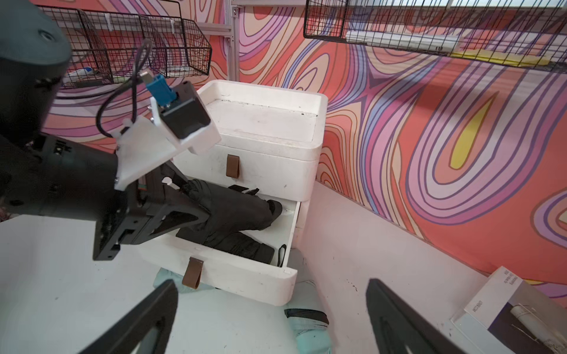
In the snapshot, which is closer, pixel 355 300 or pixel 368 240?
pixel 355 300

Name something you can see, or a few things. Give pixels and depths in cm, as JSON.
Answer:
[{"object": "teal umbrella", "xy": [313, 337], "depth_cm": 29.6}]

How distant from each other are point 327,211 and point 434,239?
0.278 meters

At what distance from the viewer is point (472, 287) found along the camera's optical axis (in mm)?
409

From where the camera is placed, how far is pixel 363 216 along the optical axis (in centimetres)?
55.2

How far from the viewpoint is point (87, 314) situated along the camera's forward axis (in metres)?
0.327

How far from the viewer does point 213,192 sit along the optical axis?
10.44 inches

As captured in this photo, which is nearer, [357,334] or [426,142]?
[357,334]

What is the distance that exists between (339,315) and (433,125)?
0.431m

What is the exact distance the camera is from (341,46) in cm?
53.0

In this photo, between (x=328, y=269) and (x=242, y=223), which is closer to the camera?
(x=242, y=223)

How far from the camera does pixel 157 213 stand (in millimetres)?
184

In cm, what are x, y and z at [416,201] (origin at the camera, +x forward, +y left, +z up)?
(52.1, -37.5, -6.1)

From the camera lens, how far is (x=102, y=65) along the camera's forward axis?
18.41 inches

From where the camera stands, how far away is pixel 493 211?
0.425 m

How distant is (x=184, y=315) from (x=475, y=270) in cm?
60.9

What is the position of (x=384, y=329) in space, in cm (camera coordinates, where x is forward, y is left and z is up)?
(8.4, -4.7, -6.1)

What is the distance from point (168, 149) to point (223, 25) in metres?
0.702
